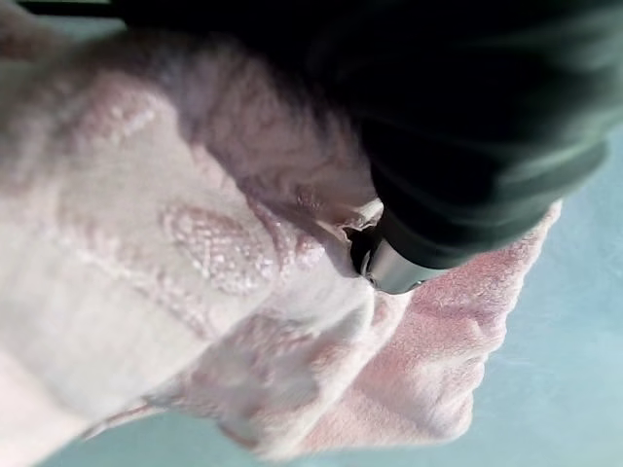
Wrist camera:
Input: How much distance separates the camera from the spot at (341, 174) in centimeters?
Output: roughly 10.7 centimeters
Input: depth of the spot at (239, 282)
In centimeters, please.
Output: roughly 10.5 centimeters
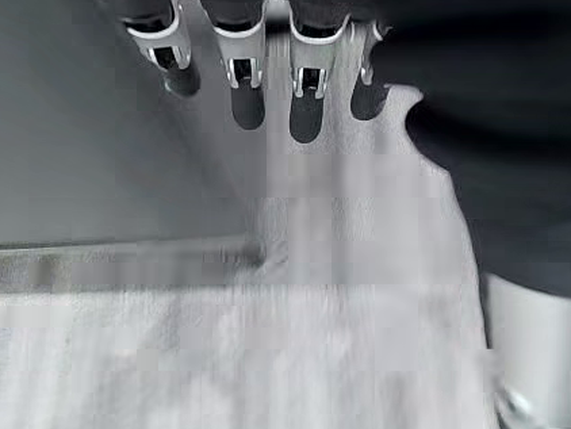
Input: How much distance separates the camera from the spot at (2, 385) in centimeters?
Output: roughly 65.3 centimeters
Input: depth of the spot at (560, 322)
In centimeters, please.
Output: roughly 8.6 centimeters
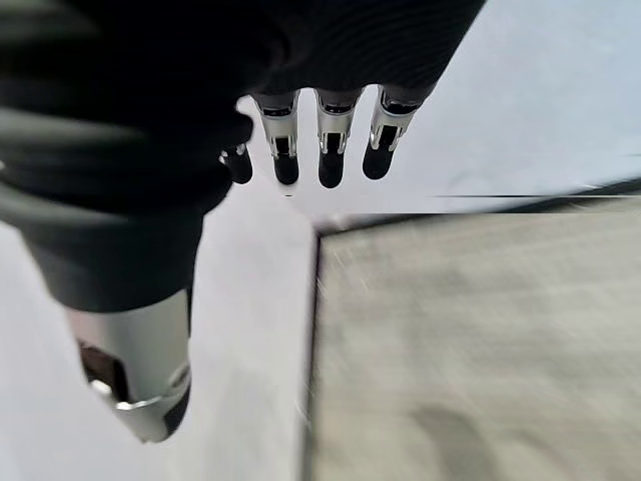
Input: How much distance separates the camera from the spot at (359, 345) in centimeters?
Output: roughly 79.4 centimeters
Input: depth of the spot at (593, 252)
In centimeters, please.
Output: roughly 64.9 centimeters
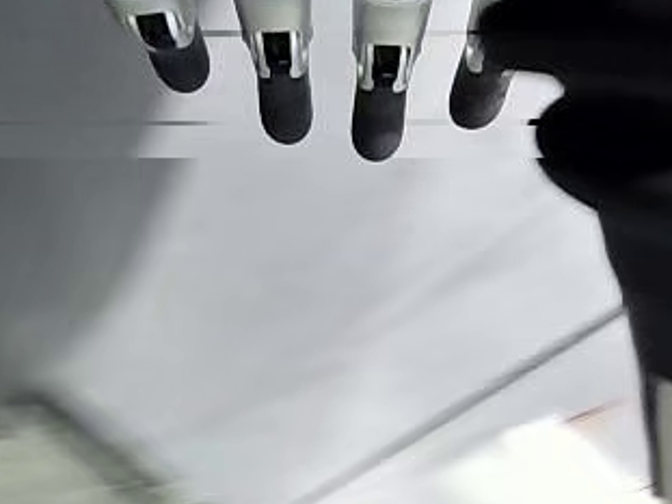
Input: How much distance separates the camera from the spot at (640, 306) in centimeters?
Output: roughly 9.1 centimeters
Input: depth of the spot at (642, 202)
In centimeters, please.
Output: roughly 7.6 centimeters
